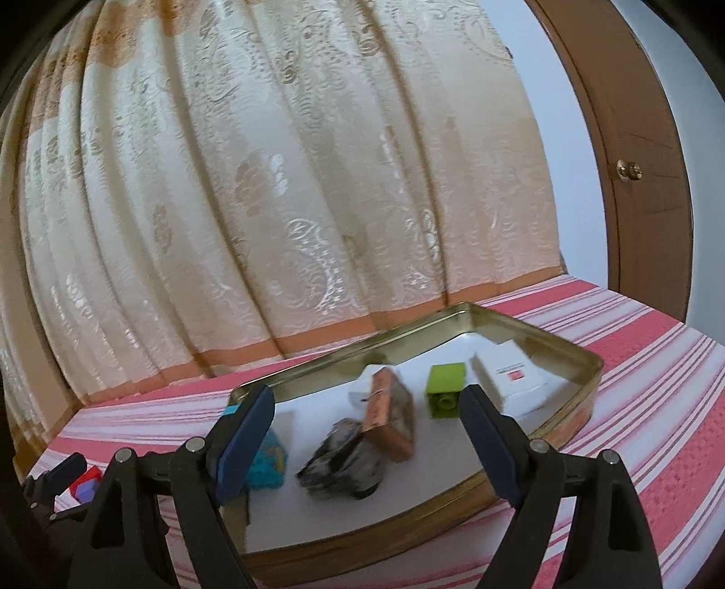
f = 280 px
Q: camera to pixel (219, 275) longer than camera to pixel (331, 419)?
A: Yes
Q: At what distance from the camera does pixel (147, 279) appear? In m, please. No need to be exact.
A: 0.35
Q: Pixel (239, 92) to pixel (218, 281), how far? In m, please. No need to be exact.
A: 0.28
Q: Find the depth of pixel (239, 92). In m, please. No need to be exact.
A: 0.26
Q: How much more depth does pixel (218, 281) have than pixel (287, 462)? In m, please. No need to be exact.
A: 0.15
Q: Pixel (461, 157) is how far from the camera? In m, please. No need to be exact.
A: 0.33
